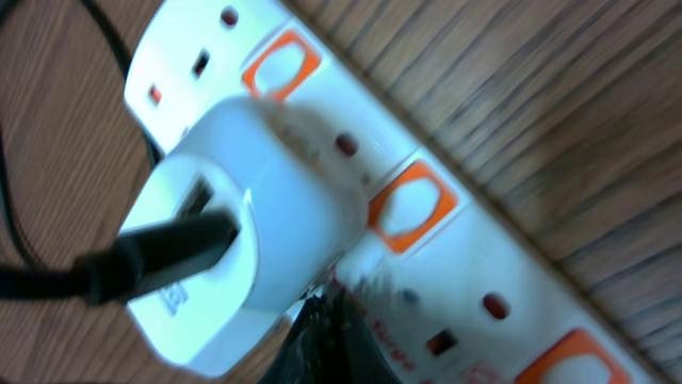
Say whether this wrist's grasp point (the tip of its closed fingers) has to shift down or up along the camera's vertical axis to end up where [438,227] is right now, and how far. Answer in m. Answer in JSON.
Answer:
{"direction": "up", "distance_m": 0.025}

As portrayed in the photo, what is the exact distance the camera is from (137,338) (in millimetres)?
188

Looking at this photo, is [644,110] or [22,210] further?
[22,210]

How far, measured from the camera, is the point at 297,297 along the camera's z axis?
0.077 metres

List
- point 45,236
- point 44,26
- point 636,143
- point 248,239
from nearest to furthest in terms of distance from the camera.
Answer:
point 248,239
point 636,143
point 44,26
point 45,236

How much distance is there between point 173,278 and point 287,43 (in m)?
0.072

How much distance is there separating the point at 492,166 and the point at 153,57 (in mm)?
117

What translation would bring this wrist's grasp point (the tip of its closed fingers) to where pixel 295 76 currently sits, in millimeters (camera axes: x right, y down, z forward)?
(-12, -67, 4)

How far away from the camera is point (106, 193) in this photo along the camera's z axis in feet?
0.598

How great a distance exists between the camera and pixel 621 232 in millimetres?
91

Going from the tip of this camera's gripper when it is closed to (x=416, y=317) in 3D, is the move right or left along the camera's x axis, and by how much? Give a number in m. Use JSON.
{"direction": "right", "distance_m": 0.021}

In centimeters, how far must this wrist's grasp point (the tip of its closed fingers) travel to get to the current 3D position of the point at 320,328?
2.1

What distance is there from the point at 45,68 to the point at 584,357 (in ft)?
0.879

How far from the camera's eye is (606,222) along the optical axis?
0.301 ft

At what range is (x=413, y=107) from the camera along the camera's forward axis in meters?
0.109

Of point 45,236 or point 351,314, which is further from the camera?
point 45,236

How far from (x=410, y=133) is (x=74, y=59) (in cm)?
18.7

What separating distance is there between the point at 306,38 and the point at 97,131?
5.53 inches

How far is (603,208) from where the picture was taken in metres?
0.092

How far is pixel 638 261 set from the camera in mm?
90

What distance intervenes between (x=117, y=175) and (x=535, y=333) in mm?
191

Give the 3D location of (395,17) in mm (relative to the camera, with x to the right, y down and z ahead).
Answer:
(18, -54, 108)

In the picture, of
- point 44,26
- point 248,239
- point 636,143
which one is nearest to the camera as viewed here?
point 248,239

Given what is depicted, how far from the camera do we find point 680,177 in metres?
0.084

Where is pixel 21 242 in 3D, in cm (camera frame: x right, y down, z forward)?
(-20.9, 3.5, 22.7)

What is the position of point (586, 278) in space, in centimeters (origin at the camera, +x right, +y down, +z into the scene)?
(6.9, 2.5, 9.5)

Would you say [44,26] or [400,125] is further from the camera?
[44,26]
